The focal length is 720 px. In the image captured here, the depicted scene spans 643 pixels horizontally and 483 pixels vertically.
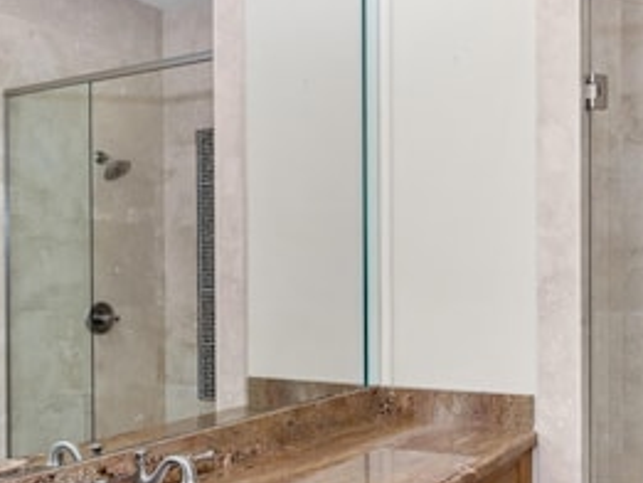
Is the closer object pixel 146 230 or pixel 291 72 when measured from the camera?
pixel 146 230

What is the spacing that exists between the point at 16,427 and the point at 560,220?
4.45ft

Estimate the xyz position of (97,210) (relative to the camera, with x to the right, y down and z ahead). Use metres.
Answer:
(-0.45, -0.06, 1.66)

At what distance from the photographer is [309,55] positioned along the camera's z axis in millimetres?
2211

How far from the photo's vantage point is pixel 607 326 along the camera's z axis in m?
2.00

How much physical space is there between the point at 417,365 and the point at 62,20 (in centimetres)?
126

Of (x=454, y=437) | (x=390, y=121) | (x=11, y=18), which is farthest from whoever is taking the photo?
(x=390, y=121)

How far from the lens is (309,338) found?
213cm

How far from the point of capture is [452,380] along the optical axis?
2.11 meters

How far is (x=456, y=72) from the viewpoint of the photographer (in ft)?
7.02

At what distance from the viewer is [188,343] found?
182 centimetres

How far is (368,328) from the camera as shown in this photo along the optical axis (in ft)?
7.38

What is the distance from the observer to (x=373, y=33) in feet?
7.58

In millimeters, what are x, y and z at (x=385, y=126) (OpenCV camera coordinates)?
(212, -351, 2275)

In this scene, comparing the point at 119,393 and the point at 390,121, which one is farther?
the point at 390,121

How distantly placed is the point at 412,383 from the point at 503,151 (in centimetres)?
75

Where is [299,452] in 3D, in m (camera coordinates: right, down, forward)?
(-0.05, 0.54, 1.89)

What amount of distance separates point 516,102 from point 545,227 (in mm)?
370

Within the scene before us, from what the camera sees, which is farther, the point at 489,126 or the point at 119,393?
the point at 489,126

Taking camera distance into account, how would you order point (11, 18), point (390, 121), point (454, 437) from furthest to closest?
point (390, 121) > point (454, 437) > point (11, 18)

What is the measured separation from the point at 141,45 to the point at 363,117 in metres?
0.75

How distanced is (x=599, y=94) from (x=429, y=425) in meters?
1.07

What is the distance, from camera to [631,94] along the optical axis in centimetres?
209
